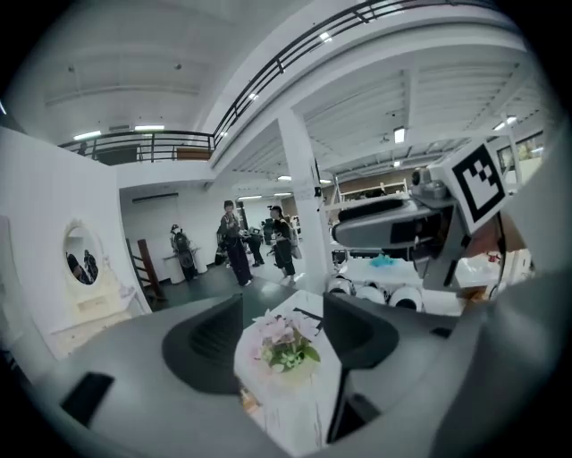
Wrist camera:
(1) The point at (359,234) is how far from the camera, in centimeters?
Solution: 11.4 cm.
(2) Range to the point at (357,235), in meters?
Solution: 0.115 m.
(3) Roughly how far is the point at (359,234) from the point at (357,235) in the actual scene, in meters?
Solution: 0.003 m.
